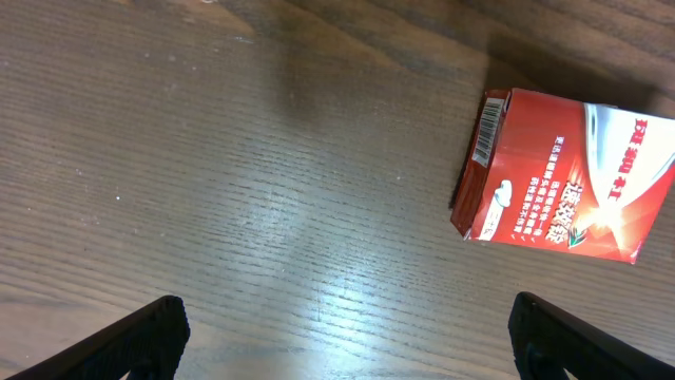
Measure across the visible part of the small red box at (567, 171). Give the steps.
Real span ≈ 6.7 cm
Edge pixels: (553, 249), (580, 102)
Span in the image = √((580 - 553)² + (249 - 102)²) = 149 px
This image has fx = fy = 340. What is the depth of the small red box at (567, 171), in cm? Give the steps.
Distance from the camera = focal length · real span / span in the image = 340 · 6.7 / 149 = 15.3 cm
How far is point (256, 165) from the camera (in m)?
0.187
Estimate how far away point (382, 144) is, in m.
0.182
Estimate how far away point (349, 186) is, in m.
0.189
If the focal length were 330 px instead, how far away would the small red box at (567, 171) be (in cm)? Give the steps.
Distance from the camera = focal length · real span / span in the image = 330 · 6.7 / 149 = 14.8 cm
